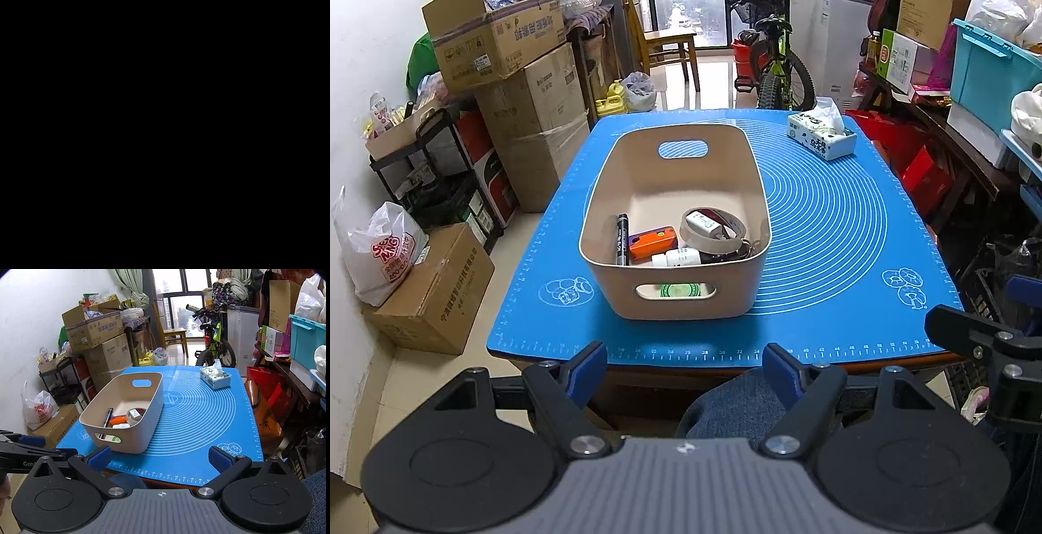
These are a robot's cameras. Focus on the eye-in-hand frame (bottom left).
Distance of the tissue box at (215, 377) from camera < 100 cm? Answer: yes
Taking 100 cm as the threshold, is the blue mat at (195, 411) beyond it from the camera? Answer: no
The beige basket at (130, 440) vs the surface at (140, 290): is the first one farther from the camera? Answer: no
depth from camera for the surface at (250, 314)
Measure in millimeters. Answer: 1107 mm
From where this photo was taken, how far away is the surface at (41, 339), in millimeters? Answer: 1021 mm
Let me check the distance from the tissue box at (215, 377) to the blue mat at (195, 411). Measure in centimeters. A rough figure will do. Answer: 20 cm
